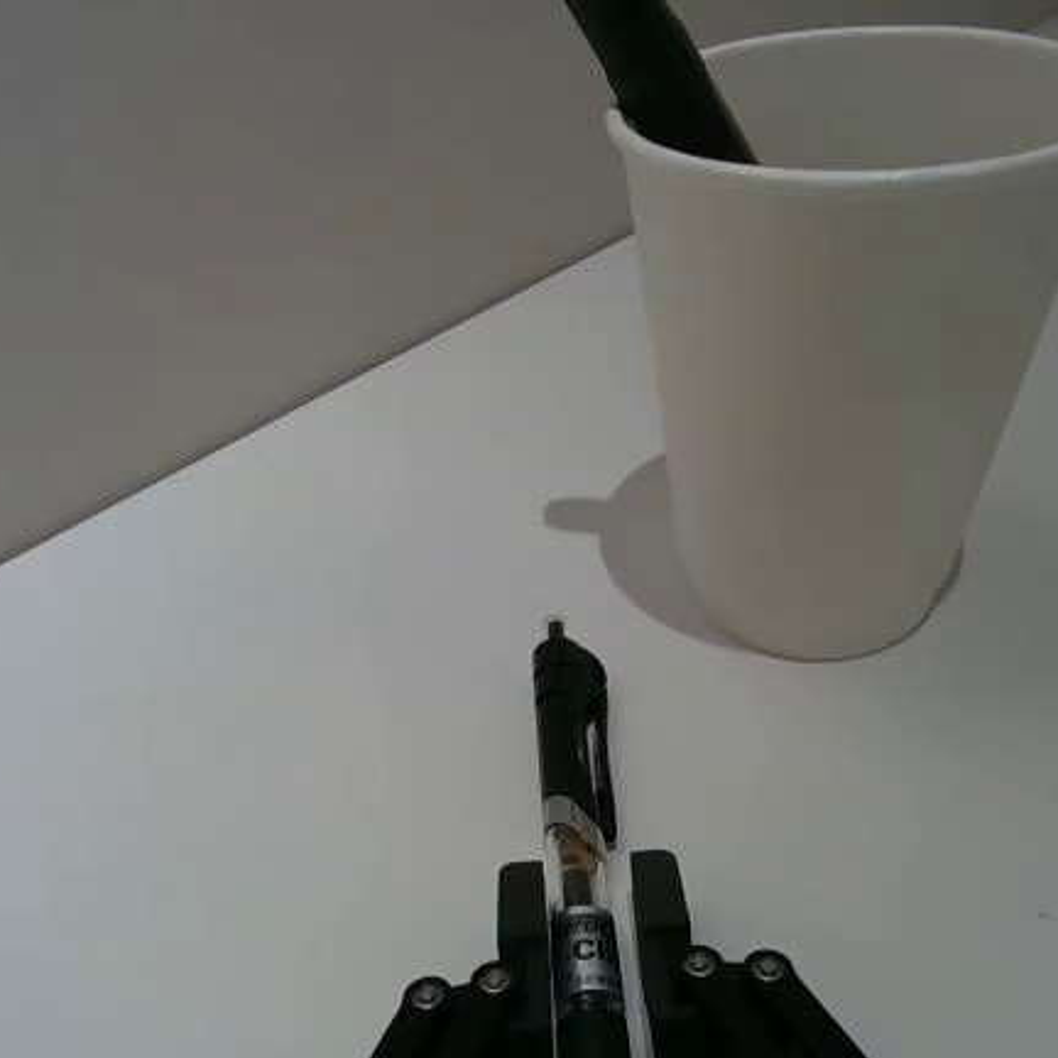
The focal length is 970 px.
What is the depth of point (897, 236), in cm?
14.2
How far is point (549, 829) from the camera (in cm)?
18.1
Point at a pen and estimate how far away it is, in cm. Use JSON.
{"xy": [566, 674], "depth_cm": 20.9}
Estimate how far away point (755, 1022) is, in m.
0.14
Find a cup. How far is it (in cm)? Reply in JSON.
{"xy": [851, 292], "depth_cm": 15.0}
